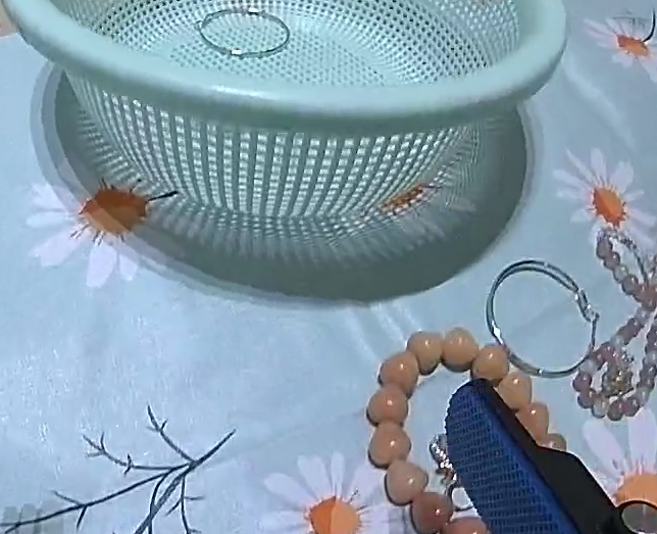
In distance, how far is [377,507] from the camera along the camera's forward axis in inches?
6.71

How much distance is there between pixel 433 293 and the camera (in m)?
0.22

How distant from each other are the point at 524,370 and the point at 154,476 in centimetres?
12.4

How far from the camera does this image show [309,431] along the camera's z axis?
0.18m

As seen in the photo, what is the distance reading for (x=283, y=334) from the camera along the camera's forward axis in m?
0.20

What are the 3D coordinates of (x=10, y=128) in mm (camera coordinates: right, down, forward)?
(-128, -56, 228)

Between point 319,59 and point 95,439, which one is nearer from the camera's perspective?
point 95,439

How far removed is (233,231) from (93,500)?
10.4 cm

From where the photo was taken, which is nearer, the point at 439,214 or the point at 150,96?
the point at 150,96

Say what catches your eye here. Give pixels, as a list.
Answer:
- peach bead bracelet (398, 444)
- mint mesh basket (520, 77)
- thin ring (245, 33)
- silver hoop (541, 317)

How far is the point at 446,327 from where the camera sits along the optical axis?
211mm

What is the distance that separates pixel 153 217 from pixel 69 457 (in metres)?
0.09

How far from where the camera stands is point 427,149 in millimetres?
183

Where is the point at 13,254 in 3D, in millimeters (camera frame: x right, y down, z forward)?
(-107, -3, 197)

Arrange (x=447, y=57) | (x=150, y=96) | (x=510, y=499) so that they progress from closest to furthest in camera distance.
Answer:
(x=510, y=499), (x=150, y=96), (x=447, y=57)

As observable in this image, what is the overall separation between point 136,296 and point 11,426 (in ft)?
0.19

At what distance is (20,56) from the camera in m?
0.25

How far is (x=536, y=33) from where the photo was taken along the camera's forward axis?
0.630ft
